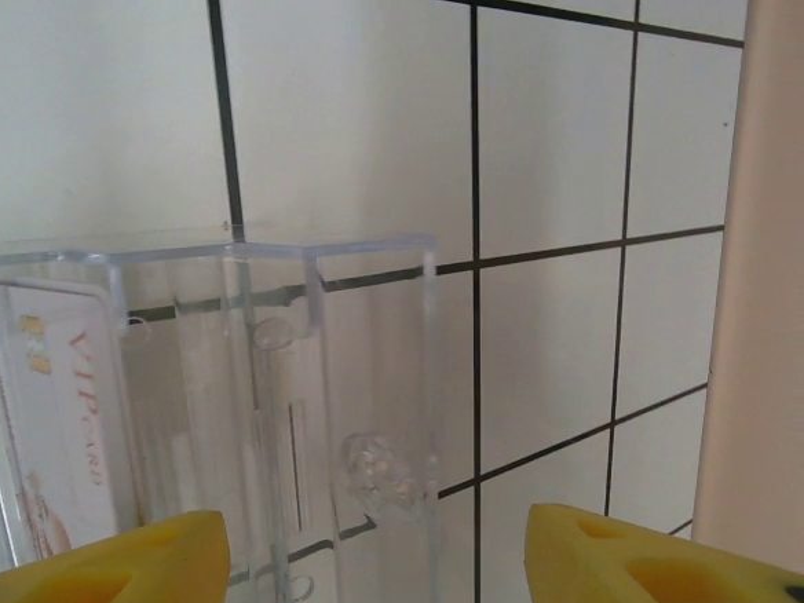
* **axial distance tip to the dark strip located at <609, 22>:** 21.0 cm
* **the dark strip located at <609, 22> lateral offset from jaws:** right by 10.7 cm
* **up-down alignment to the dark strip located at <609, 22>, tool frame:** up by 9.0 cm
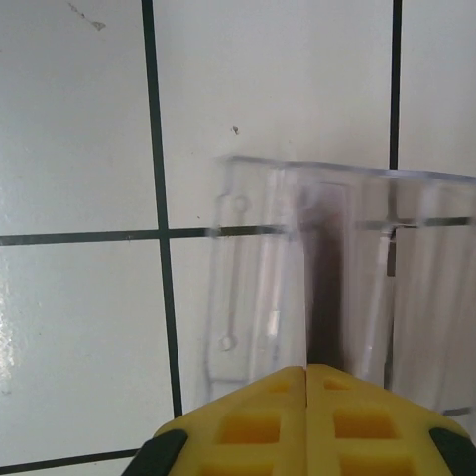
* **axial distance tip to the dark strip located at <154, 134>:** 8.9 cm
* **the dark strip located at <154, 134> lateral offset from jaws:** left by 5.9 cm
* **up-down alignment to the dark strip located at <154, 134>, tool frame:** up by 4.2 cm
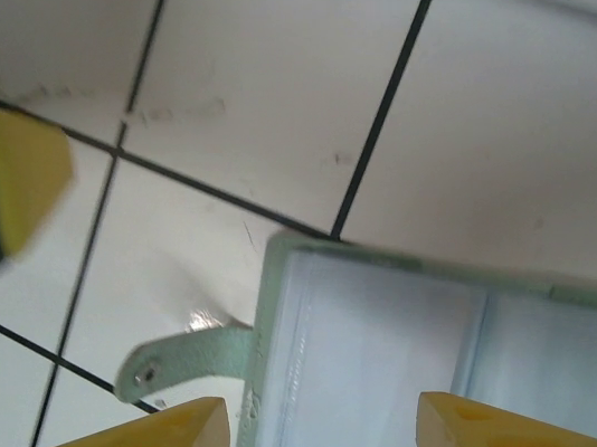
* **axial distance tip to the dark strip located at <425, 2>:** 10.7 cm
* **the dark strip located at <425, 2> lateral offset from jaws:** right by 3.7 cm
* **up-down alignment to the dark strip located at <425, 2>, tool frame:** up by 8.3 cm
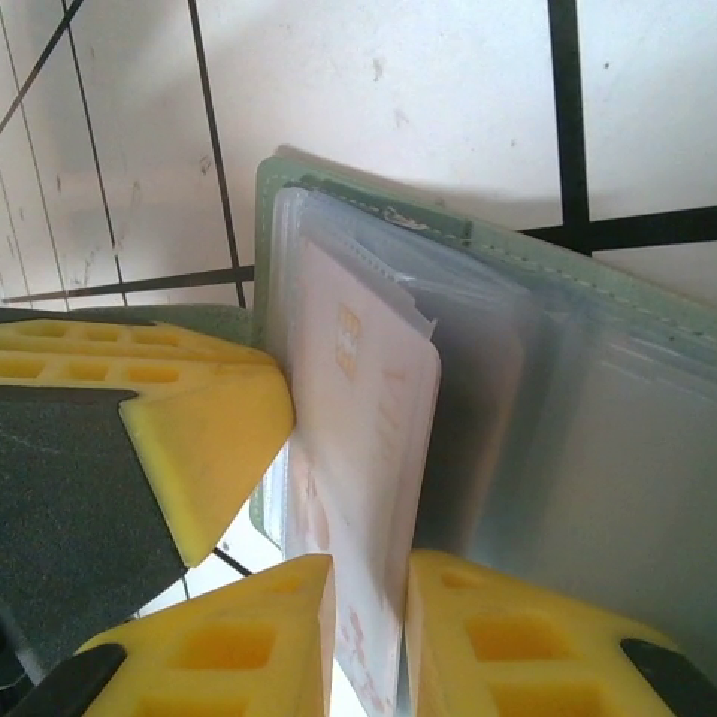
* **axial distance tip to the pale VIP card:** 2.1 cm
* **the dark strip located at <241, 299> lateral offset from jaws:** left by 3.3 cm
* **up-down alignment to the pale VIP card, tool frame:** up by 2.8 cm
